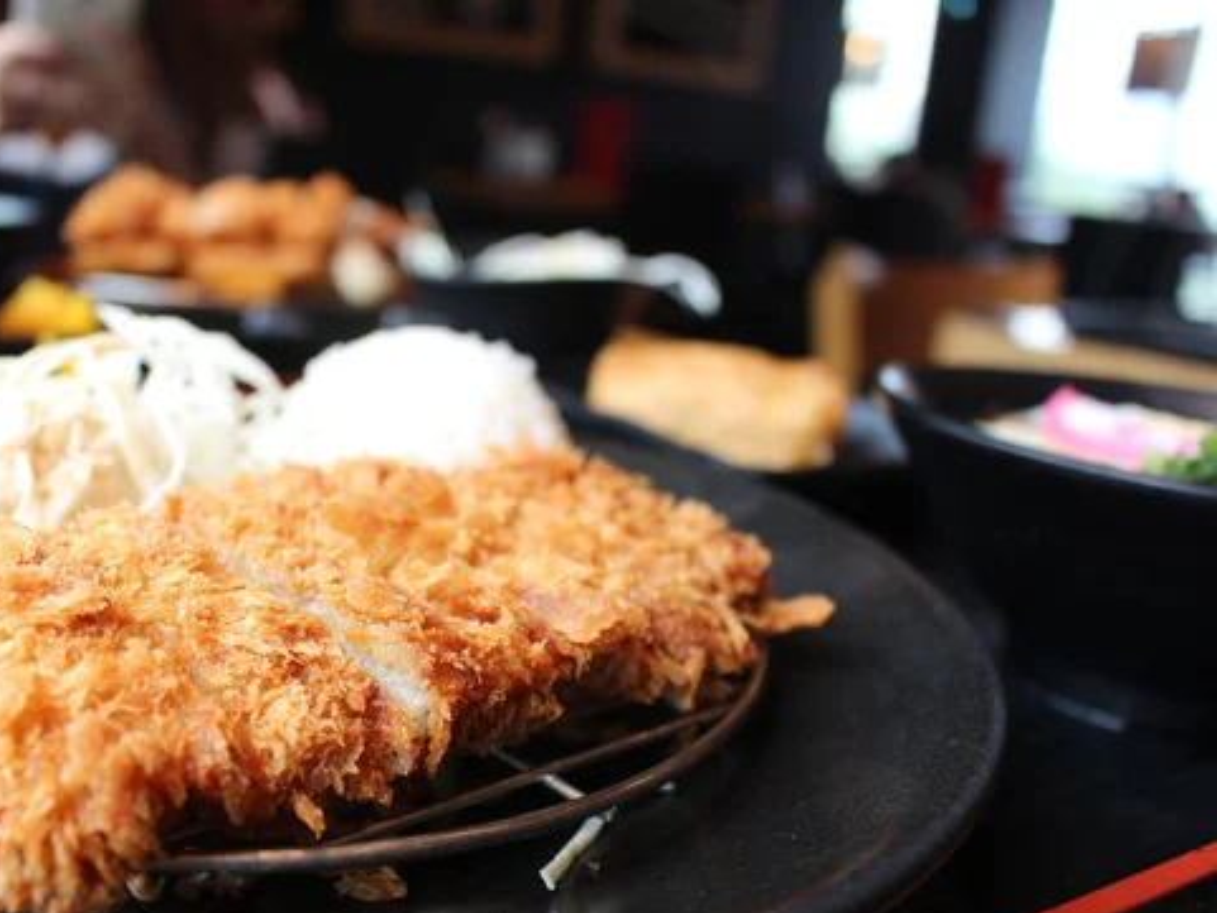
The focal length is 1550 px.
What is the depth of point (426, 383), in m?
0.44
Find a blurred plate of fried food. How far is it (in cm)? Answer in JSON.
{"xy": [241, 256], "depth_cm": 71.4}
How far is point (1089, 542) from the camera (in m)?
0.36
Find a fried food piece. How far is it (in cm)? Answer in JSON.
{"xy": [256, 658], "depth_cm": 29.3}
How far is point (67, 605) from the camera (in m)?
0.29
